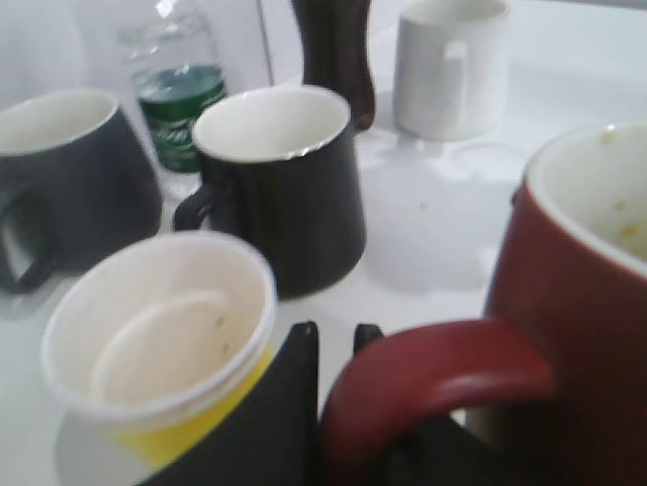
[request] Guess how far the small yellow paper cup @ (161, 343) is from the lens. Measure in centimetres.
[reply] Approximately 18.0 centimeters.
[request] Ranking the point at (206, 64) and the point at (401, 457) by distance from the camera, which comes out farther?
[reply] The point at (206, 64).
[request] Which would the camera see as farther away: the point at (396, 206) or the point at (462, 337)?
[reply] The point at (396, 206).
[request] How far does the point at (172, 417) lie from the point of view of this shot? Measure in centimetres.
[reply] Approximately 13.5 centimeters.
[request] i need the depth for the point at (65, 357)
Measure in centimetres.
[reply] Approximately 14.8 centimeters.
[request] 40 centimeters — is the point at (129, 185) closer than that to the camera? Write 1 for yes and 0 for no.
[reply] 1
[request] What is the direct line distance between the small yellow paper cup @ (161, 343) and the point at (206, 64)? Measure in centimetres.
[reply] Approximately 17.2 centimeters.
